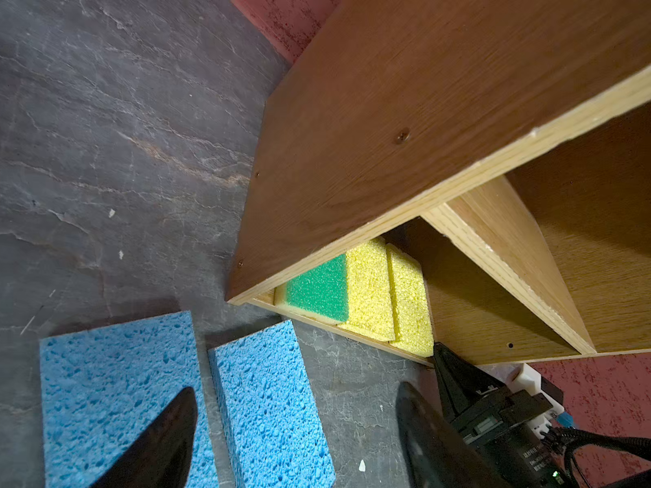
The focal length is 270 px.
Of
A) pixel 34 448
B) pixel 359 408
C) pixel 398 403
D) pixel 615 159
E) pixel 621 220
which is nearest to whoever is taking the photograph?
pixel 398 403

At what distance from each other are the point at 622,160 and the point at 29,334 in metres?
0.536

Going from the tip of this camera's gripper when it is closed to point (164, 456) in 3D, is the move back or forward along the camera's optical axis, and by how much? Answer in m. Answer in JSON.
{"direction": "back", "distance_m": 0.026}

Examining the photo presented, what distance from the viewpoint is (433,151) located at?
12.0cm

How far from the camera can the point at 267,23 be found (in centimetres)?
42.6

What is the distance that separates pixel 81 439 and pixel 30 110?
0.193 meters

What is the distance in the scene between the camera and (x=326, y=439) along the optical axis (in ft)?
0.791

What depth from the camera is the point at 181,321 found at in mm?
172

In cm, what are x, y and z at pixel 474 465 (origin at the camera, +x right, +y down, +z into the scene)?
(3.3, 4.7, 6.6)

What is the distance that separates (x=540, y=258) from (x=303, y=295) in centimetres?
21.7

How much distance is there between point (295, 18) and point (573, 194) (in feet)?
1.435

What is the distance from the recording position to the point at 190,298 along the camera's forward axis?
0.196 m

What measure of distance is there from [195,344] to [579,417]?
0.860m

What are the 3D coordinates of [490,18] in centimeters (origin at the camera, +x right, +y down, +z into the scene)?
(7.0, -9.1, 12.7)

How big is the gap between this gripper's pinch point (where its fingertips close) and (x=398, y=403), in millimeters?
35

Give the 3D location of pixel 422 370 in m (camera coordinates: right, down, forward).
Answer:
(0.128, 0.160, 0.391)

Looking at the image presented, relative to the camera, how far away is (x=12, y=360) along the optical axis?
0.122 meters

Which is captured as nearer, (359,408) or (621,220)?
(359,408)

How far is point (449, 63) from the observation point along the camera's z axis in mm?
134

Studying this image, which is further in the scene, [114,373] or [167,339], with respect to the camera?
[167,339]

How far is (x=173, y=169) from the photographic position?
22.3cm

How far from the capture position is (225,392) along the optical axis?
0.585 ft

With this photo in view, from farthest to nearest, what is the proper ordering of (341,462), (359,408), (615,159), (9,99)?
(615,159), (359,408), (341,462), (9,99)

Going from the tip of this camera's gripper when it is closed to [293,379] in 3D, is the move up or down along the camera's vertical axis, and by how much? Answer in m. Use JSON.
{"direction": "down", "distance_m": 0.052}

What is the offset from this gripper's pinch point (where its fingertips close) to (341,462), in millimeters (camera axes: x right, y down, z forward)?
(23, 128, 150)

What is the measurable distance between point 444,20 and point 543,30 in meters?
0.060

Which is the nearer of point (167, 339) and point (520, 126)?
point (520, 126)
